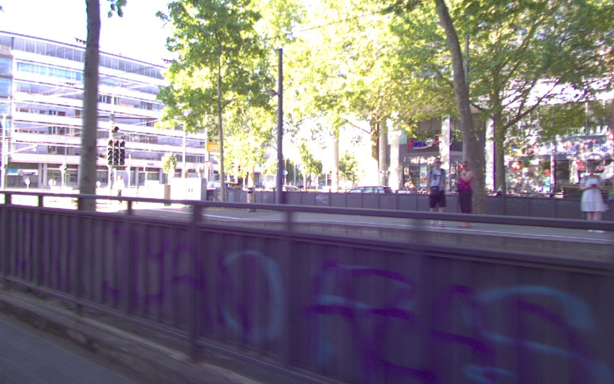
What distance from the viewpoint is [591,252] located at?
10276 mm

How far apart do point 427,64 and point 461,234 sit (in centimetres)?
2385

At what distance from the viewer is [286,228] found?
48.3 feet

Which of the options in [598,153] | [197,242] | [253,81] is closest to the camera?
[197,242]

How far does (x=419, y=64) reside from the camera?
29.9m

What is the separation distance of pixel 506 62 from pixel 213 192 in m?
21.8

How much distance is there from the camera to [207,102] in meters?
20.7

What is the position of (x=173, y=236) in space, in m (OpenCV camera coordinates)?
(-3.56, 1.15, 12.59)

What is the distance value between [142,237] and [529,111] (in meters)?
28.2

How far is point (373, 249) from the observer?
11073 mm

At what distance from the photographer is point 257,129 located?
44538 mm

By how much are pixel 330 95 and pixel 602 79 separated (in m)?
18.0

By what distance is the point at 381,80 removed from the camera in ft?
101

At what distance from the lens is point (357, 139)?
37.4 m

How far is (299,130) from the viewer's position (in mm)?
41517

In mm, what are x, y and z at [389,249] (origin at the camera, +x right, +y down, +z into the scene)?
(1798, 1240, 11004)

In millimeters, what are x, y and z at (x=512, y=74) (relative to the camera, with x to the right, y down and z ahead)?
(12875, -7200, 31412)

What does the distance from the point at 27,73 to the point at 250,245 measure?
80.1m

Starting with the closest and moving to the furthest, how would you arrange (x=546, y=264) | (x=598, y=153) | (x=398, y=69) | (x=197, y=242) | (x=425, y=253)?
1. (x=546, y=264)
2. (x=425, y=253)
3. (x=197, y=242)
4. (x=398, y=69)
5. (x=598, y=153)

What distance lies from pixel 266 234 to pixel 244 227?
216cm

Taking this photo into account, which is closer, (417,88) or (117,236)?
(117,236)

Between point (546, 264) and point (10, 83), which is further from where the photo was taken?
point (10, 83)

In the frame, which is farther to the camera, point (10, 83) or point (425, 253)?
point (10, 83)
